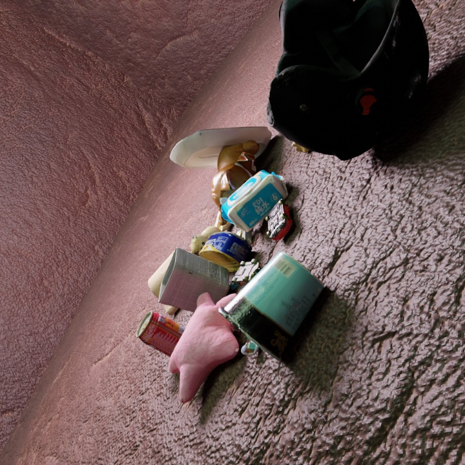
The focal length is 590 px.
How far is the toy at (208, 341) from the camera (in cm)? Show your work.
Edge pixels: (234, 293), (182, 403)
True span ≈ 20.2 cm
Span in pixels = sqrt((234 - 182)^2 + (403 - 293)^2) = 122 px
Distance = focal length * true span / span in pixels = 590 * 20.2 / 122 = 97.7 cm
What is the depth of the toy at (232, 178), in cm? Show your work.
Edge pixels: (244, 141), (222, 230)
True span ≈ 20.5 cm
Span in pixels = sqrt((244 - 222)^2 + (230 - 141)^2) = 92 px
Distance = focal length * true span / span in pixels = 590 * 20.5 / 92 = 131.5 cm
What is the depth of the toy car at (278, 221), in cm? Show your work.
Edge pixels: (280, 200), (280, 240)
True span ≈ 7.2 cm
Span in pixels = 240 - 200 = 40 px
Distance = focal length * true span / span in pixels = 590 * 7.2 / 40 = 106.2 cm
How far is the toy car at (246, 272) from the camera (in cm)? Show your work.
Edge pixels: (256, 259), (234, 283)
True span ≈ 5.8 cm
Span in pixels = sqrt((256 - 234)^2 + (283 - 259)^2) = 33 px
Distance = focal length * true span / span in pixels = 590 * 5.8 / 33 = 103.7 cm
